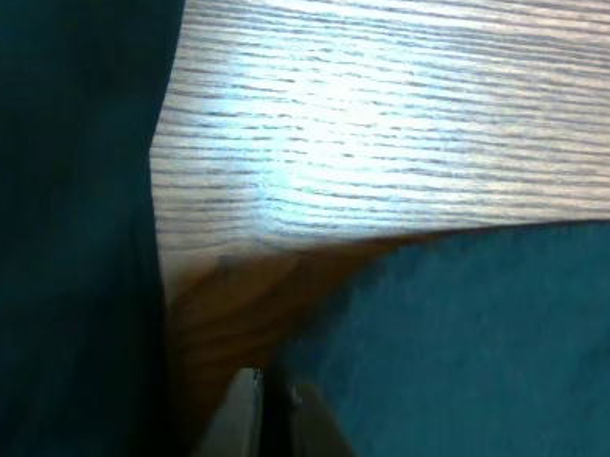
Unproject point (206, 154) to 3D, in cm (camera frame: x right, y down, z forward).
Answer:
(-3.6, -2.7, 18.1)

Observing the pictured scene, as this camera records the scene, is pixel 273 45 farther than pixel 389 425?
No

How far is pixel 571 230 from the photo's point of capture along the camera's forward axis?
0.213m

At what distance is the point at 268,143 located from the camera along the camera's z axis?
185mm

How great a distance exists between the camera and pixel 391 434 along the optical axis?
207 millimetres

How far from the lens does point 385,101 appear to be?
0.625 ft

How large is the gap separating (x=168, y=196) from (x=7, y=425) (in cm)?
9.9

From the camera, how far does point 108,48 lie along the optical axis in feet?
0.523

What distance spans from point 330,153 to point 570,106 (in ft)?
0.332

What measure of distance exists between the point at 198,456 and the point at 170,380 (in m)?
0.142

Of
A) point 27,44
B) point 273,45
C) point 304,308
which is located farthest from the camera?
point 304,308

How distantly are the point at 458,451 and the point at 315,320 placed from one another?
0.278ft

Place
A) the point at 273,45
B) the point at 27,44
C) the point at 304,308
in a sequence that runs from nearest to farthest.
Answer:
the point at 27,44 → the point at 273,45 → the point at 304,308

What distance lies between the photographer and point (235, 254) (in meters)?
0.190

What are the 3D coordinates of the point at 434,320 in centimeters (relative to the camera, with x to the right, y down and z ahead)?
(5.1, 3.7, 20.5)

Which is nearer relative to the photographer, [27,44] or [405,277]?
[27,44]

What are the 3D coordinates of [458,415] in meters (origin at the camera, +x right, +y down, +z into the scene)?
(0.063, 0.077, 0.213)

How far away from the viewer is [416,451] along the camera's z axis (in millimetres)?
210

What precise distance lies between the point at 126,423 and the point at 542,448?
6.94 inches

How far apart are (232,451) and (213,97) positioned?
0.137 m

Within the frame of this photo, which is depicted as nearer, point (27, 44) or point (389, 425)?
point (27, 44)

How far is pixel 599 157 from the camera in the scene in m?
0.214

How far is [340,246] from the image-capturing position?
0.198 metres
